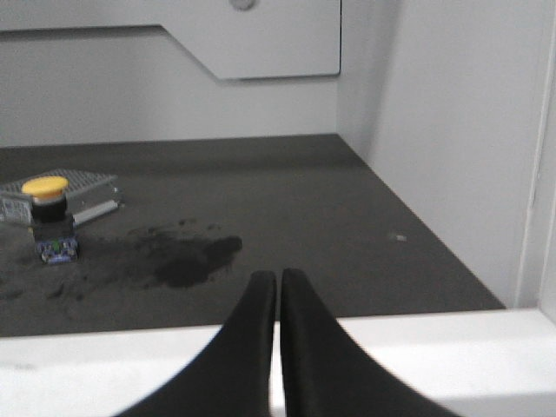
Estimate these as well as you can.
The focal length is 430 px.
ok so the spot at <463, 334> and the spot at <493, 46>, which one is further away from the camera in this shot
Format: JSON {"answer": "spot at <493, 46>"}
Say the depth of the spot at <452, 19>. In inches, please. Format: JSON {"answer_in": 15.6}
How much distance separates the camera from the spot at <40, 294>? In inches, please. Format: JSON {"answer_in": 14.3}
